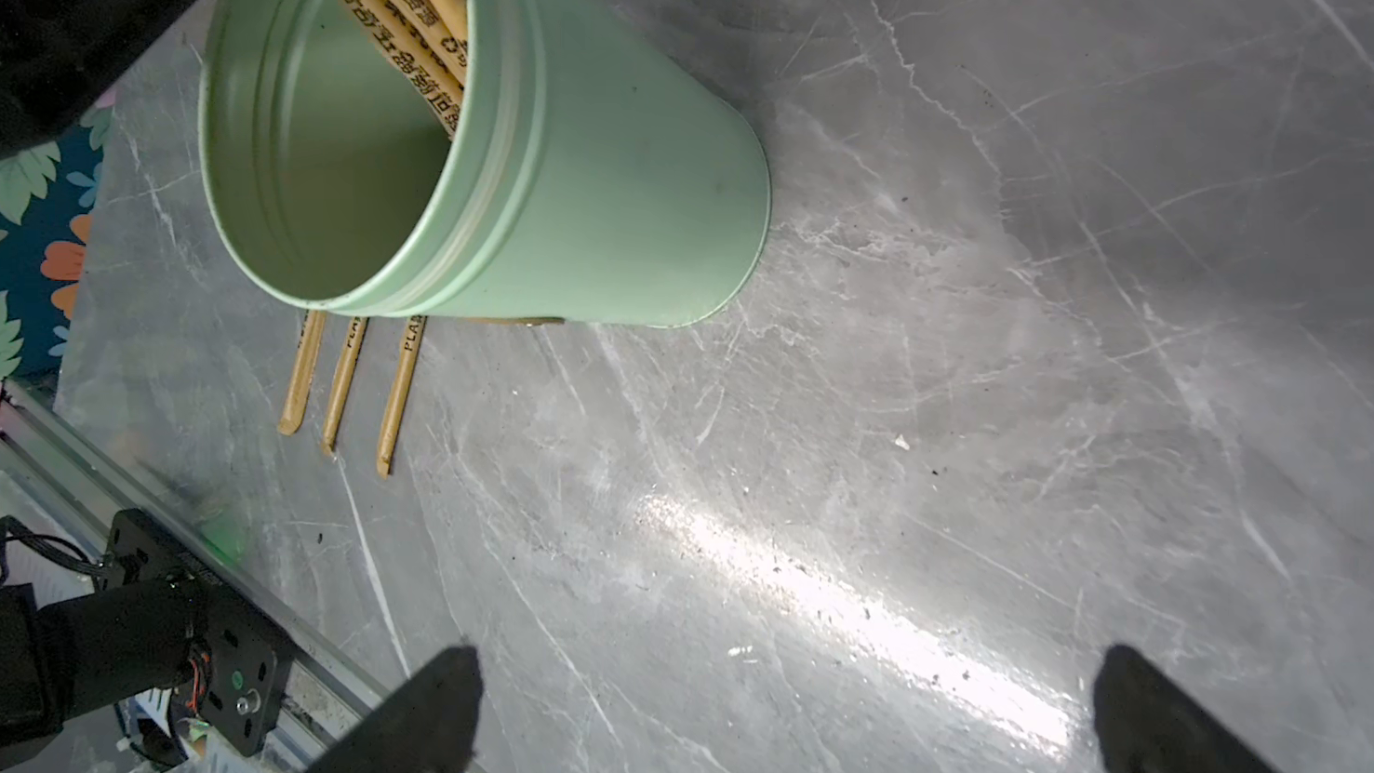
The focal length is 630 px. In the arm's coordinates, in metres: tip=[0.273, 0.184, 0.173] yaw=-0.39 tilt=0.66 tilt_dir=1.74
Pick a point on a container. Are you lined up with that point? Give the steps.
Container: at (600, 168)
Where the gripper would land, going straight down: (929, 503)
Error right in the picture ≈ -0.066 m
Error up in the picture ≈ 0.095 m
Picture right, in the arm's axes = (cos(yaw), sin(yaw)) = (cos(-0.39), sin(-0.39)) = (0.925, -0.380)
Picture up, in the arm's axes = (-sin(yaw), cos(yaw)) = (0.380, 0.925)
Move = error right × picture right + error up × picture up = -0.066 × (0.925, -0.380) + 0.095 × (0.380, 0.925) = (-0.025, 0.113) m
New position = tip + move = (0.273, 0.184) + (-0.025, 0.113) = (0.248, 0.297) m
Length of the move = √((-0.025)² + 0.113²) = 0.116 m
Lined up (within 0.02 m)? 0.116 ≥ 0.02, so no
